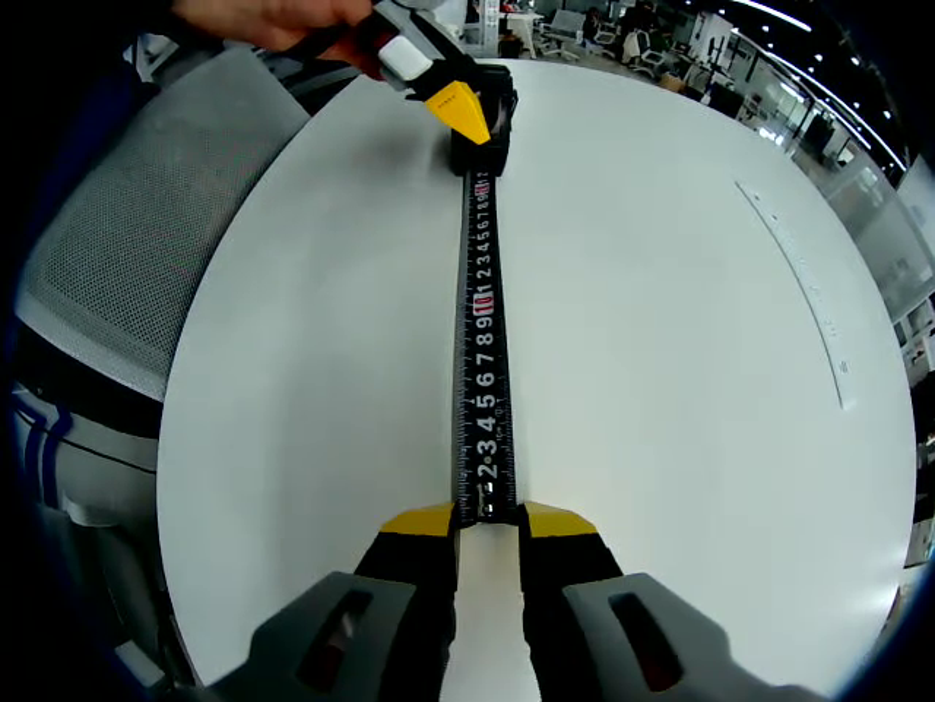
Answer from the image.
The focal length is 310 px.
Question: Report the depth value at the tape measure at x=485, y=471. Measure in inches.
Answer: Approximately 4.5 inches

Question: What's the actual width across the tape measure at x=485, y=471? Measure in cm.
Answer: Approximately 2.2 centimetres

